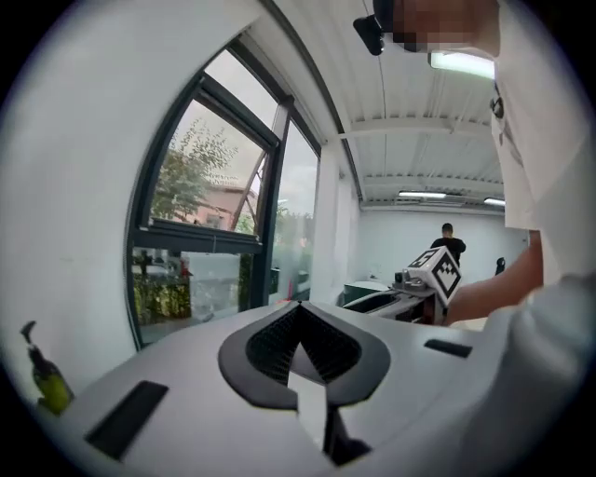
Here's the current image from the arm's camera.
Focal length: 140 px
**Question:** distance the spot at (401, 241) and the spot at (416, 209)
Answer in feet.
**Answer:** 3.7ft

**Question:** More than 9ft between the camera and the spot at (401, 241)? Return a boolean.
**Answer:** True

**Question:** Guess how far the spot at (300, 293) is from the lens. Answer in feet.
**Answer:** 6.2ft

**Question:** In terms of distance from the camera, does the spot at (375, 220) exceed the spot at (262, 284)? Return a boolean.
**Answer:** True

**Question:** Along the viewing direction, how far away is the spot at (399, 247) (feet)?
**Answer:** 12.1ft

